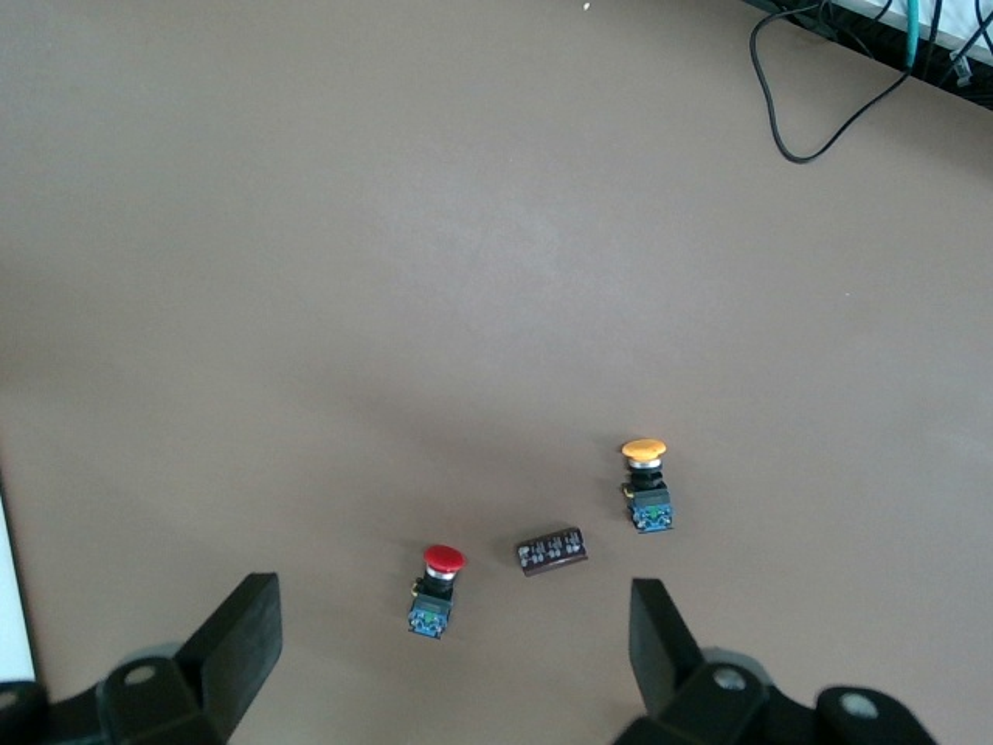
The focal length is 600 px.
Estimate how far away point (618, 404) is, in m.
0.562
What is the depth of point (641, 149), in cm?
54.3
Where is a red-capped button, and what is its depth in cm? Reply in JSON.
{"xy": [446, 559], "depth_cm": 55.5}
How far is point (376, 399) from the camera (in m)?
0.567
